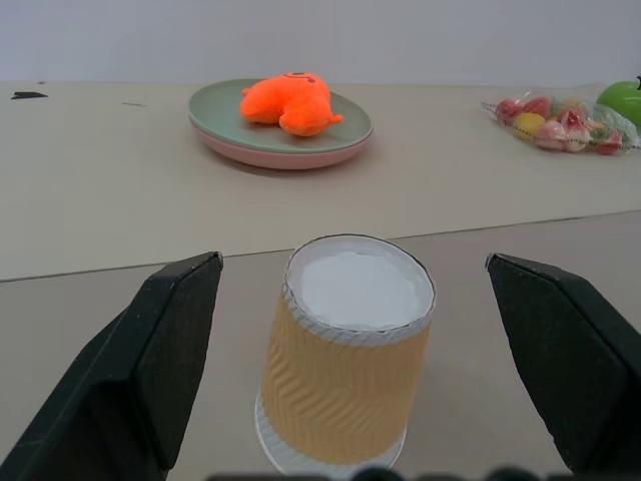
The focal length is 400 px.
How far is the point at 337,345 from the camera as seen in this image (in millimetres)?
126

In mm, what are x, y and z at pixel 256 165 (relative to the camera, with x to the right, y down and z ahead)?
(-58, -70, 368)

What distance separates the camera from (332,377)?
0.134m

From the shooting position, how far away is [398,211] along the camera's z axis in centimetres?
33.7

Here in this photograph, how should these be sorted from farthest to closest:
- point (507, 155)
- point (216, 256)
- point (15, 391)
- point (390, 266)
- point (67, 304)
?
point (507, 155) > point (67, 304) > point (15, 391) > point (390, 266) > point (216, 256)

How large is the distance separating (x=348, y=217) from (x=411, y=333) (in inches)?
7.77

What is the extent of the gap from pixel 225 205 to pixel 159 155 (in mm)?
108

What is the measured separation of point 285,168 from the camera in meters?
0.367

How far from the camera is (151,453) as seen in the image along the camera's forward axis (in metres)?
0.068

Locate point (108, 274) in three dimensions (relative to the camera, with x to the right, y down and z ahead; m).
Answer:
(-0.130, 0.020, 0.243)

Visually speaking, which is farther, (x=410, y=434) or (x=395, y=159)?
(x=395, y=159)

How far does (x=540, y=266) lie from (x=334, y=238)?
84mm

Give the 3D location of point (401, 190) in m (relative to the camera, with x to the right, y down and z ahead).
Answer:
(0.075, -0.046, 0.366)

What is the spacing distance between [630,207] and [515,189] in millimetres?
112

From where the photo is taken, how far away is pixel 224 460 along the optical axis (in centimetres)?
16.1

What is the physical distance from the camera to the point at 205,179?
1.135 ft

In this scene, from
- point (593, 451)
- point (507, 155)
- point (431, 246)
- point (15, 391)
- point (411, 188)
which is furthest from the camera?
point (507, 155)

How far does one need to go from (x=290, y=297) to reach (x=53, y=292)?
6.81 inches

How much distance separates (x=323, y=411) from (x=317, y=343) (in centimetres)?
3.2

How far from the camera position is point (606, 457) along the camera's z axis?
61mm

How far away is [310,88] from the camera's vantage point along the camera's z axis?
41.1 centimetres

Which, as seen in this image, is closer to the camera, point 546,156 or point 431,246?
point 431,246

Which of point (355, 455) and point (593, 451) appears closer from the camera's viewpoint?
point (593, 451)
